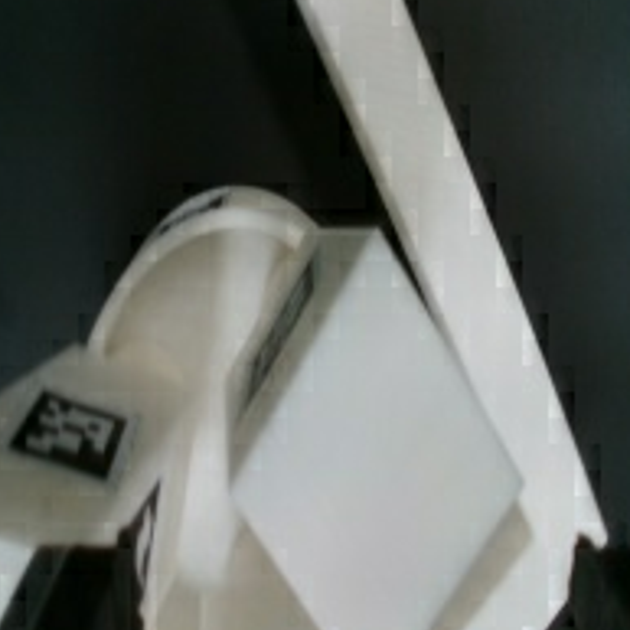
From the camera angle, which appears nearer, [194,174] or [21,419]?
[21,419]

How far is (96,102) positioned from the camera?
0.538 ft

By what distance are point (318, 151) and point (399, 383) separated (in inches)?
3.91

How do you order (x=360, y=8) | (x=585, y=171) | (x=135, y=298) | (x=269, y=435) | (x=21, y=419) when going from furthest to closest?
1. (x=585, y=171)
2. (x=135, y=298)
3. (x=360, y=8)
4. (x=21, y=419)
5. (x=269, y=435)

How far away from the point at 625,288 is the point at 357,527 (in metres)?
0.156

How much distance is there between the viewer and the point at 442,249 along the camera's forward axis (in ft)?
0.499

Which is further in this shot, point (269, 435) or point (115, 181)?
point (115, 181)

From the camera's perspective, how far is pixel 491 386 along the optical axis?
16.1 centimetres

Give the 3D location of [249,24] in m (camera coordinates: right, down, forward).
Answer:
(-0.021, -0.052, 0.165)

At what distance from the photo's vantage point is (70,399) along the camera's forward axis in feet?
0.414

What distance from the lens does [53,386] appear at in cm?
12.8

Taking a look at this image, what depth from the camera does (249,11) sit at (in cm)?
16.4

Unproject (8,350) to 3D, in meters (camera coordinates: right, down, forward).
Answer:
(-0.102, 0.007, 0.173)

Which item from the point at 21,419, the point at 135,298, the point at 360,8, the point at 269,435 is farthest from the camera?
the point at 135,298

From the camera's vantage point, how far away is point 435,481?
0.085 m

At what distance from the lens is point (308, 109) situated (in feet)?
0.561

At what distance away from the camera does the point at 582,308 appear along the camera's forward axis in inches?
7.60

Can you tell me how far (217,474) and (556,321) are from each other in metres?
0.128

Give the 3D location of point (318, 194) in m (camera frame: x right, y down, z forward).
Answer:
(0.001, -0.023, 0.176)

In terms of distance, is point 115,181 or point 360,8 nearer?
point 360,8

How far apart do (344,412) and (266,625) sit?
0.271 feet

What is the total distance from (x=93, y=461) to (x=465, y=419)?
7.9cm

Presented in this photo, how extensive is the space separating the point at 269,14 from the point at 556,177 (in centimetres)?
10.6
